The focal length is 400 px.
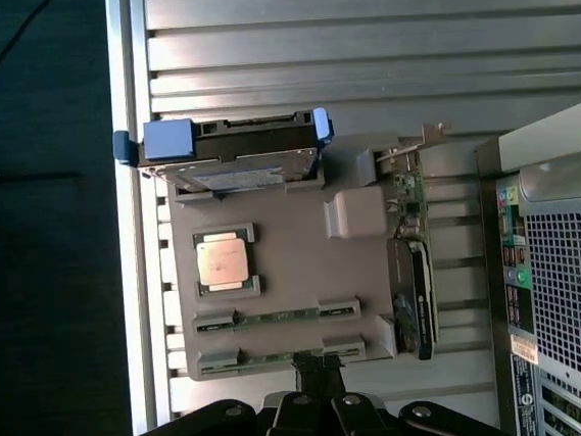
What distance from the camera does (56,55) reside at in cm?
125.2

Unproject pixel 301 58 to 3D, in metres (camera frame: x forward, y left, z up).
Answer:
(0.385, -0.011, 0.154)

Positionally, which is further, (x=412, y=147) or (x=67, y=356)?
(x=67, y=356)

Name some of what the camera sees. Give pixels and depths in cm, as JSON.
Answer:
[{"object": "ram", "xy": [274, 356], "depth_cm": 36.3}]

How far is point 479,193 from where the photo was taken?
0.381 m

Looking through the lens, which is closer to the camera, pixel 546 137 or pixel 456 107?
pixel 546 137

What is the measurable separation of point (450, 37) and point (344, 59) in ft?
0.353

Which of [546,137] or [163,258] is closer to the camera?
[546,137]

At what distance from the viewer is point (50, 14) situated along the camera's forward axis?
1261 mm

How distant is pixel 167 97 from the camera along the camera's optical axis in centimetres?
38.2

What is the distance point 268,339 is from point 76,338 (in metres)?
1.075

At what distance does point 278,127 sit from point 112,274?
1.142m

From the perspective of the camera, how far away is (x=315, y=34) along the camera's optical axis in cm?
38.5

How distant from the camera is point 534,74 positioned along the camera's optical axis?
38.7 cm

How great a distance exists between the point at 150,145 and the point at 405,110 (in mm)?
259

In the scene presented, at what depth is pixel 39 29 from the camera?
125.9cm

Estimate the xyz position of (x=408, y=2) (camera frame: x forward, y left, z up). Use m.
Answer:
(0.387, -0.116, 0.211)

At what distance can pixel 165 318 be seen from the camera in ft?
1.230
